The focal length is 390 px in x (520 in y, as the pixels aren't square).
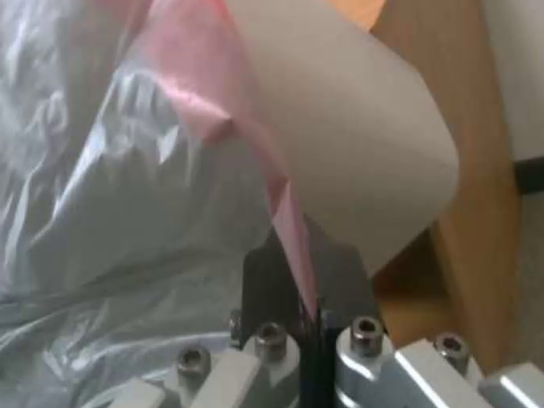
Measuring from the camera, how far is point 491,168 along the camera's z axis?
1.961 feet

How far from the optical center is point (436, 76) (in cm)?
44.8

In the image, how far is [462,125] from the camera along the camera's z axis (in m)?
0.508

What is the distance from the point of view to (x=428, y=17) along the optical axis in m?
0.446

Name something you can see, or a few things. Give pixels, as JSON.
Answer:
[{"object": "trash can", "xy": [347, 135]}]

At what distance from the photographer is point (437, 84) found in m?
0.449

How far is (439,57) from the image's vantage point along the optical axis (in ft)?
1.510

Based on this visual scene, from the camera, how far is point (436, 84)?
0.445 meters

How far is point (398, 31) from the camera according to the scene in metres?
0.379
